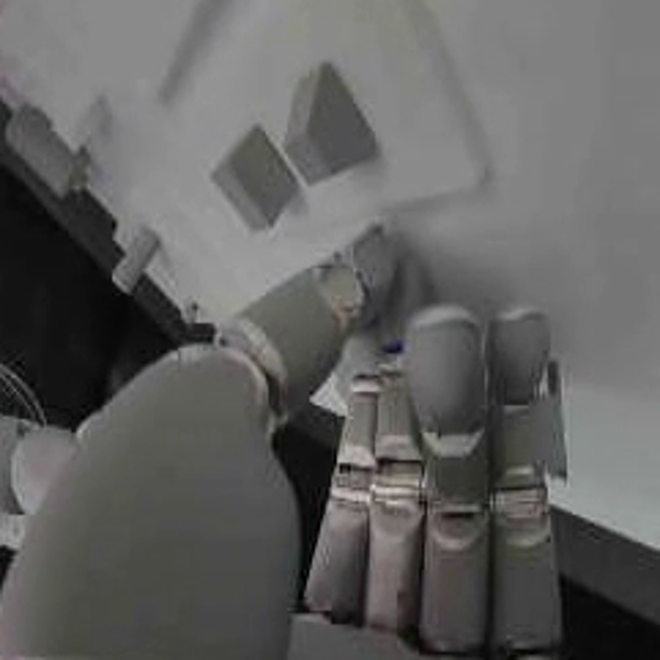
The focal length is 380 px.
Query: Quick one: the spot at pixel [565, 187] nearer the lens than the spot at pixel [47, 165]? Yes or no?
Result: Yes
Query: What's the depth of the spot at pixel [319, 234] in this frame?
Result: I'd estimate 14.7 centimeters.
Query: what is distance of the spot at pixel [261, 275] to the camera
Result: 20.5 centimeters.
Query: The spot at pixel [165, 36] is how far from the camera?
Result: About 10.3 centimeters.
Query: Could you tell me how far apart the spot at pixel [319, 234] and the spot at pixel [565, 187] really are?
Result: The distance is about 9.1 centimeters.
